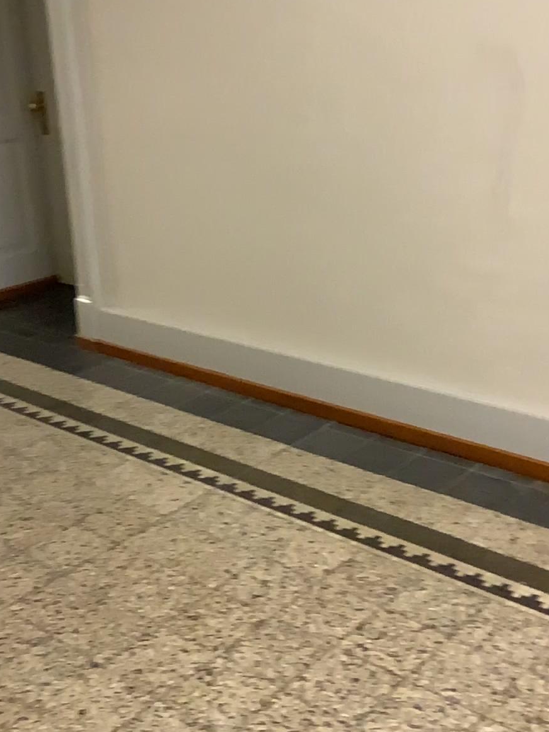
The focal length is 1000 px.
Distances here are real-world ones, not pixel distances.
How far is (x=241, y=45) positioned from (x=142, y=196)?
877 mm

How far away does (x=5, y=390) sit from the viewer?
13.8ft

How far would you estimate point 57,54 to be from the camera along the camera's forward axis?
4164 mm

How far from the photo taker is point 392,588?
8.95 feet

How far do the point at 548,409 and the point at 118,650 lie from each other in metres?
1.54

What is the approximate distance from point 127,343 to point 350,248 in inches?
51.5

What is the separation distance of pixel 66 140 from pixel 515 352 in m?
2.21

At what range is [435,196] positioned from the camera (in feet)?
10.7

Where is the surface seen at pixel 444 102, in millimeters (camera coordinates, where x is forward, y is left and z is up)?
(3119, -537, 832)

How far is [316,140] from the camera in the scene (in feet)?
11.4

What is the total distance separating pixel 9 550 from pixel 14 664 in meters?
0.56

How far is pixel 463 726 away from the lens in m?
2.23

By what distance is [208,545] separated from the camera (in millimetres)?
2986

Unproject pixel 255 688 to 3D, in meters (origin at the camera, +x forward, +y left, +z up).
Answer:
(2.37, 0.04, -0.74)

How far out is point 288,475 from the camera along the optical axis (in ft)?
11.0

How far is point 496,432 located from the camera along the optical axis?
3.33 meters

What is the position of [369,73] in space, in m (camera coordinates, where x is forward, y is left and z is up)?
(3.27, -0.31, 0.97)
